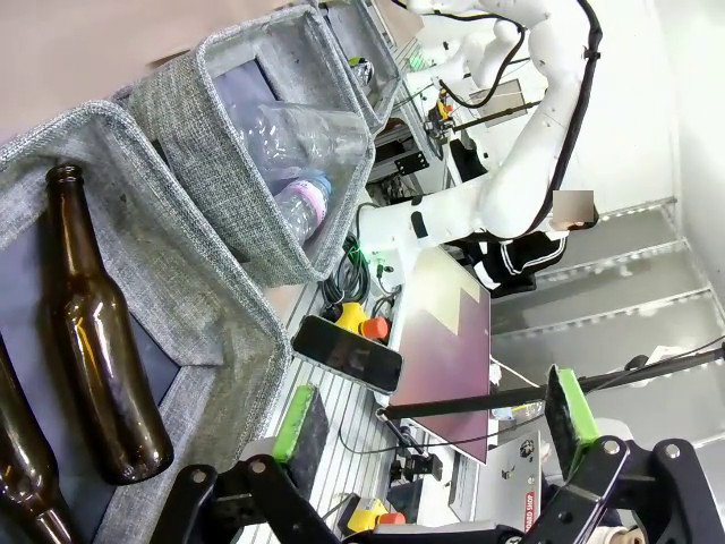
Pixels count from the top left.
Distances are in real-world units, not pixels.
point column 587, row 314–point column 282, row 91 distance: 313 centimeters
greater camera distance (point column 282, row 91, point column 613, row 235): point column 613, row 235
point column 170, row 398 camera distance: 27 centimeters
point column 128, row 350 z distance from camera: 21 centimeters
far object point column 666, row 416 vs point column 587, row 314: point column 587, row 314
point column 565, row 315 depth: 301 centimeters
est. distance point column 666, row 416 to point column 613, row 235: 177 centimeters
